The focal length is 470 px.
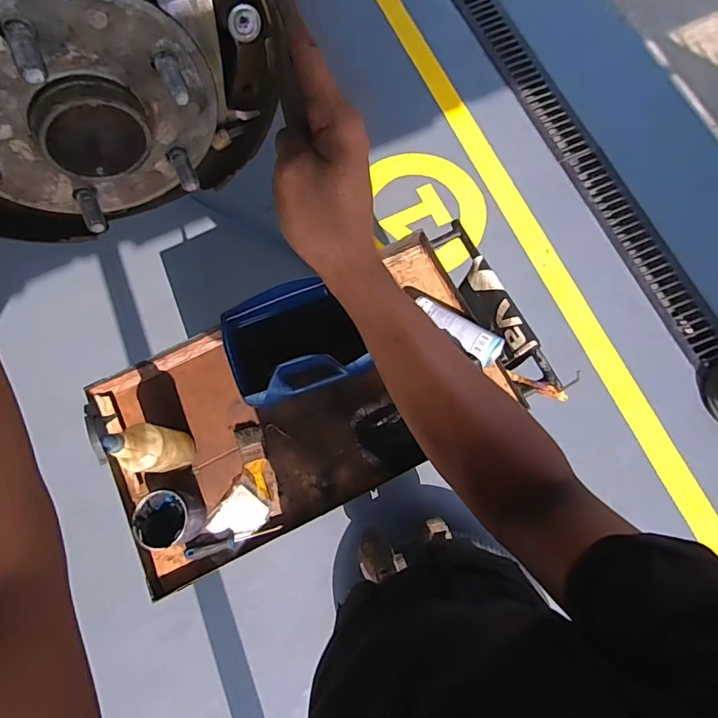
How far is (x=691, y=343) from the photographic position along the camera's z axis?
181.5 centimetres

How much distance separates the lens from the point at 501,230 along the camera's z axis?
77.34 inches

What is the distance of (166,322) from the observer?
188.3 centimetres

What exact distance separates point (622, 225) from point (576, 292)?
414 millimetres

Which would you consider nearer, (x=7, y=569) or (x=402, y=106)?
(x=7, y=569)

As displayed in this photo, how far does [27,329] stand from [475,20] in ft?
8.025

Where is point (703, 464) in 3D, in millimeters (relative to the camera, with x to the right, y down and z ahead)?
(1265, 388, 1714)

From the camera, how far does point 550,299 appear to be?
1862 mm

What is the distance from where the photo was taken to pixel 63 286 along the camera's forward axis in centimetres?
194.9

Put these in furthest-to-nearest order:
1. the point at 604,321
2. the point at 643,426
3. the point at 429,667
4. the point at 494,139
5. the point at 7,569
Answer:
1. the point at 494,139
2. the point at 604,321
3. the point at 643,426
4. the point at 429,667
5. the point at 7,569

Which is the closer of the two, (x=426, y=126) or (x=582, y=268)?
(x=582, y=268)

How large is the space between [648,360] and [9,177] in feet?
6.753

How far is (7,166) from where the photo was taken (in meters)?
0.277

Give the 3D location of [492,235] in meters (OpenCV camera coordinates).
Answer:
(0.568, -0.524, 1.988)

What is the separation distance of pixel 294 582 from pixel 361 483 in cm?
90.5

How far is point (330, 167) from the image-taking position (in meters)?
0.286

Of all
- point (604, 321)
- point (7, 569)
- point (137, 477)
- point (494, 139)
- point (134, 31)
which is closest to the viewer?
point (7, 569)

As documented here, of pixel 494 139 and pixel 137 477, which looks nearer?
pixel 137 477

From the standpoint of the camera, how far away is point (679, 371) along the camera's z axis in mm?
1770

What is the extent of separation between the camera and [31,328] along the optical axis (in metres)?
1.891

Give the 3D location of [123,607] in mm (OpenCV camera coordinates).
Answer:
(-868, 913, 1720)

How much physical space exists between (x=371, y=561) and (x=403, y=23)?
7.649ft

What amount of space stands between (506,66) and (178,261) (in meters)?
1.705
